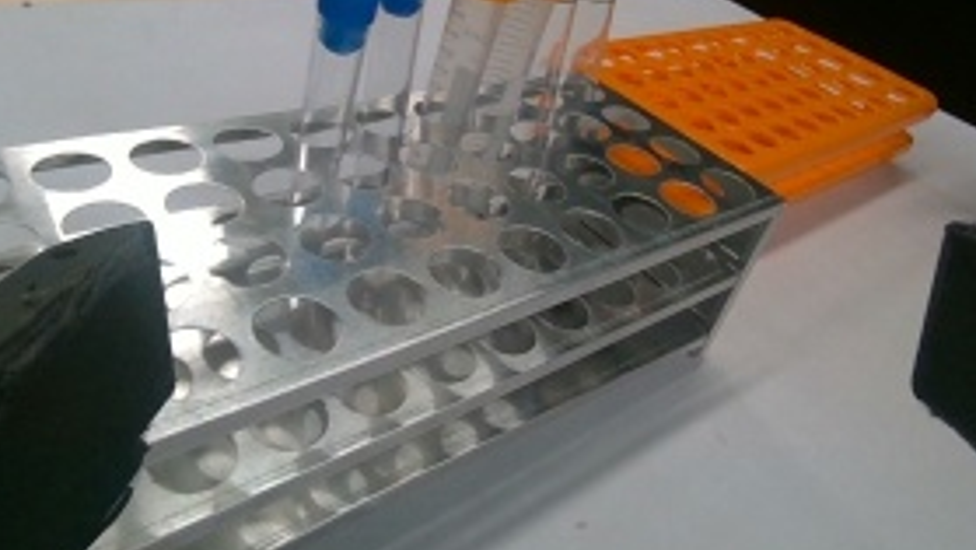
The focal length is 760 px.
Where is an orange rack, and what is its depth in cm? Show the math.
Pixel: (774, 96)
Edge pixels: (653, 35), (884, 159)
Apparent size = √((884 - 653)² + (159 - 35)²) = 262 px
Physical size ≈ 15.7 cm
Depth = focal length · physical size / apparent size = 760 · 15.7 / 262 = 45.5 cm
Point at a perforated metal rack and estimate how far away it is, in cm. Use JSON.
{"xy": [404, 313], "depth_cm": 17.5}
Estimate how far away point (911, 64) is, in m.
1.16
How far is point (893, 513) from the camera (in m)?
0.26
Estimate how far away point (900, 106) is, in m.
0.45
